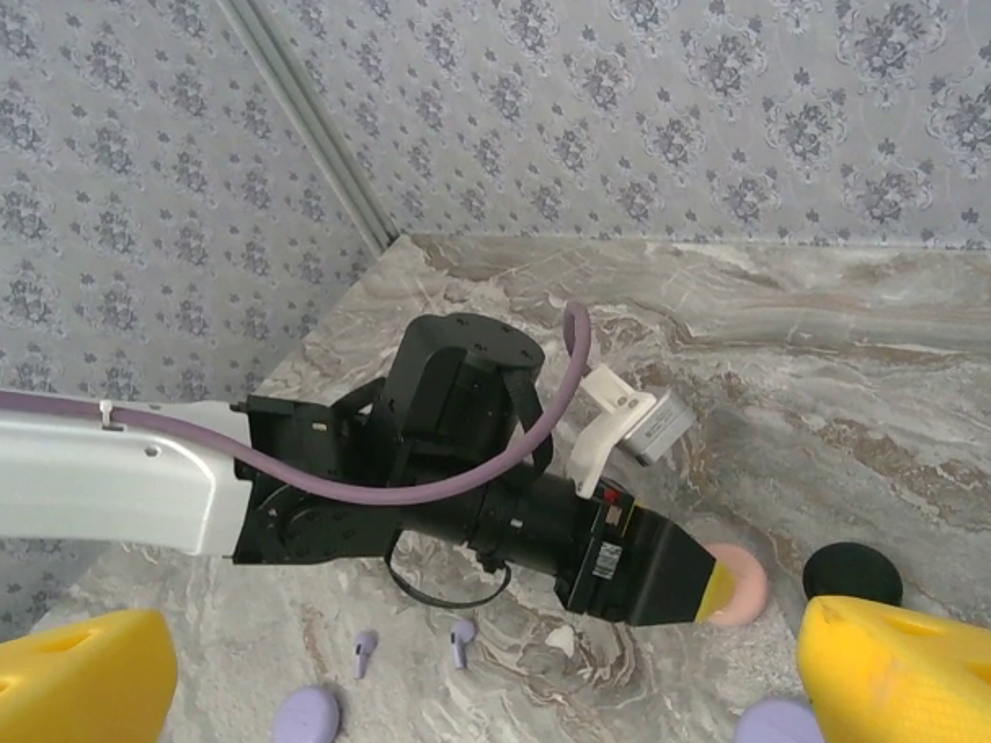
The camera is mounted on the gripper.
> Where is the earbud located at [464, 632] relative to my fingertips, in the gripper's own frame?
Left by 0.010 meters, then down by 0.268 meters, then forward by 0.260 meters
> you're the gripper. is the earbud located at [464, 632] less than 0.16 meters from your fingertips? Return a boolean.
False
